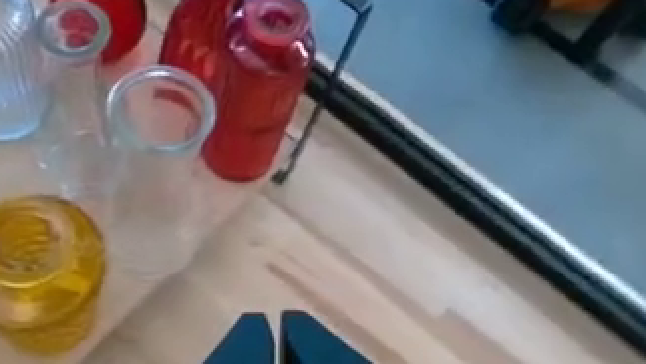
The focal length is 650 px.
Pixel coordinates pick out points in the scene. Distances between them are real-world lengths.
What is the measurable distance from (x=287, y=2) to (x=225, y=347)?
0.28 meters

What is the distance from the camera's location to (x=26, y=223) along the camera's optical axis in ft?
0.93

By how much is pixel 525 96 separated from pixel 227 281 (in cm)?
154.3

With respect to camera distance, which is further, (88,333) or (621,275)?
(621,275)

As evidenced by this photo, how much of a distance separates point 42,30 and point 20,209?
0.294 ft

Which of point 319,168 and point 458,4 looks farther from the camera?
point 458,4

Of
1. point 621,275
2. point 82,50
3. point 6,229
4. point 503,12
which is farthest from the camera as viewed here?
point 503,12

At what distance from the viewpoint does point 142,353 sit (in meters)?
0.41

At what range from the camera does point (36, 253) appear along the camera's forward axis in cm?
27.8

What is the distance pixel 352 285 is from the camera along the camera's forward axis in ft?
1.55

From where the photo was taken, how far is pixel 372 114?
0.54m

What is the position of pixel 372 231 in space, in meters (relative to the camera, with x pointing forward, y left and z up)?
(0.499, -0.036, -0.038)

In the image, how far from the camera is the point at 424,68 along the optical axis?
1.80 meters

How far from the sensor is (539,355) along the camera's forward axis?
48.6cm

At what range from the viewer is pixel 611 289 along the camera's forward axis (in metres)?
0.52

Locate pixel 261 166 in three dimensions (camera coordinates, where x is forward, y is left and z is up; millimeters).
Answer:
(428, 42, 10)

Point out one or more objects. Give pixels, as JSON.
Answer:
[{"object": "clear wide-mouthed jar", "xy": [158, 140]}]

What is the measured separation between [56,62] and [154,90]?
0.204 feet
